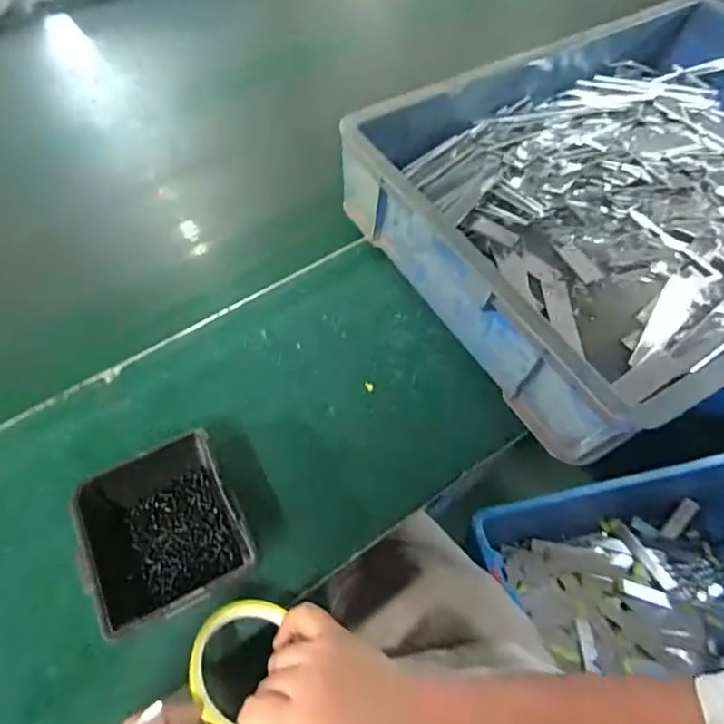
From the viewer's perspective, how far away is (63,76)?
835 mm

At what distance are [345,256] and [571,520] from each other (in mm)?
855

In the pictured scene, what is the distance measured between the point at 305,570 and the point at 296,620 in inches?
2.33

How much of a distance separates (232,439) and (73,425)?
160mm

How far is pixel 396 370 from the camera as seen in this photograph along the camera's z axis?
56.5 centimetres

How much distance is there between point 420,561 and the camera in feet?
2.024

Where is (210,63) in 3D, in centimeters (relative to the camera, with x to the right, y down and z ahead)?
(-31.8, -62.6, 103.6)

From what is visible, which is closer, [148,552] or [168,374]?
[148,552]

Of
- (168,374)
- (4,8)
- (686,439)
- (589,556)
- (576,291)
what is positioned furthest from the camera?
(686,439)

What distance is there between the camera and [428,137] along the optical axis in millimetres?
644

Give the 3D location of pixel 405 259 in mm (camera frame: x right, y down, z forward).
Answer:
(47, -118, 604)

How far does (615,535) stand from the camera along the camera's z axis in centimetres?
119.9

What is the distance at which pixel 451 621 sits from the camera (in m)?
0.553

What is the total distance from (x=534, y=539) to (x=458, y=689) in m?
0.862

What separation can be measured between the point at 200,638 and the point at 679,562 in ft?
3.616

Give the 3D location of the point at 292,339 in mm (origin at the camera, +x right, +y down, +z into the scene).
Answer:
(-77, -25, 572)

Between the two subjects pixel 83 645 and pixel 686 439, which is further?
pixel 686 439

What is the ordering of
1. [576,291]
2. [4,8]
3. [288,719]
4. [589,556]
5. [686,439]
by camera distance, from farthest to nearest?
1. [686,439]
2. [589,556]
3. [4,8]
4. [576,291]
5. [288,719]

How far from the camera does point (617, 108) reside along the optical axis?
68.5 cm

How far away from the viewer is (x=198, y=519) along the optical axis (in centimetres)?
46.3

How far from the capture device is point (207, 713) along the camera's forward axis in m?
0.356

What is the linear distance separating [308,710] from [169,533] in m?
0.183
